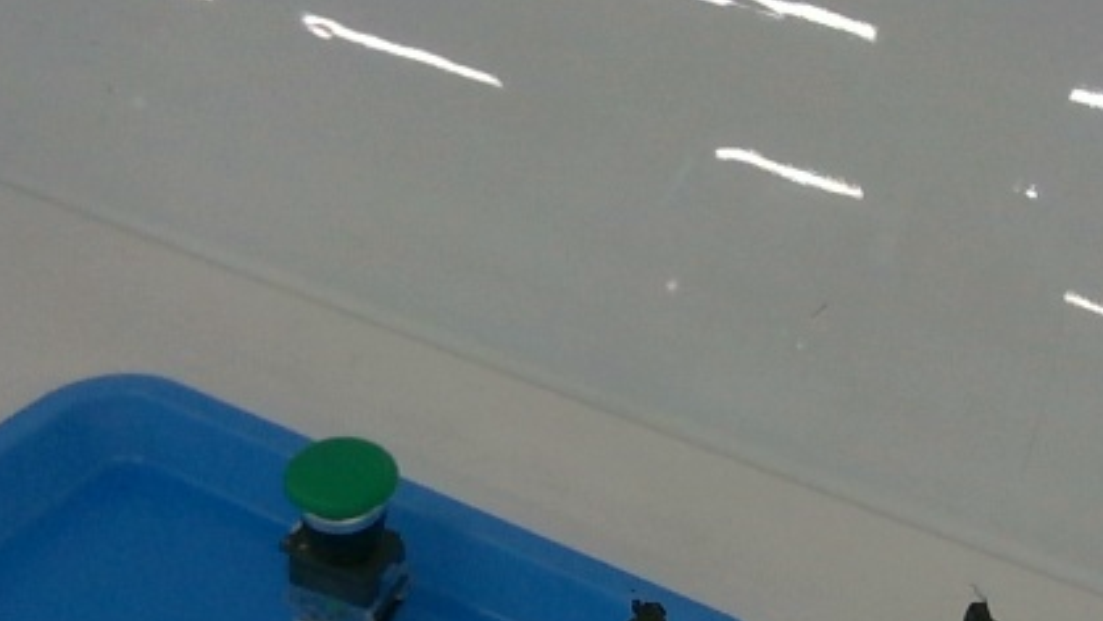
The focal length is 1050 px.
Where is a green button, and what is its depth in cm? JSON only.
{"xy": [340, 477], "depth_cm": 35.6}
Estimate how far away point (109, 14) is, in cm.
57.7
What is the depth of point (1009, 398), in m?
0.50
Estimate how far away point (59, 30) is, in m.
0.59
